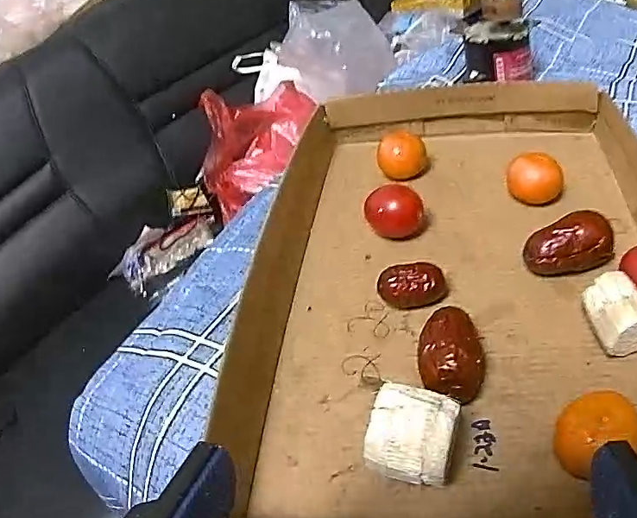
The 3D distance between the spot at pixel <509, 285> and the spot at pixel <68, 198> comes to 94.5 cm.
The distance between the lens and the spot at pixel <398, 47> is 104.5 cm.
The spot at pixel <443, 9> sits 104.8 cm from the camera.
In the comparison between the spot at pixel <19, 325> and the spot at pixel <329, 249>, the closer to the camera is the spot at pixel <329, 249>.
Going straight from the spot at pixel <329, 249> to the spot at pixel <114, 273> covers 81.5 cm.
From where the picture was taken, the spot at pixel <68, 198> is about 97.3 cm away.
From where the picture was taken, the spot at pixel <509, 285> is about 25.2 cm away.
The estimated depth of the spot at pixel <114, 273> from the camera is 100.7 cm.
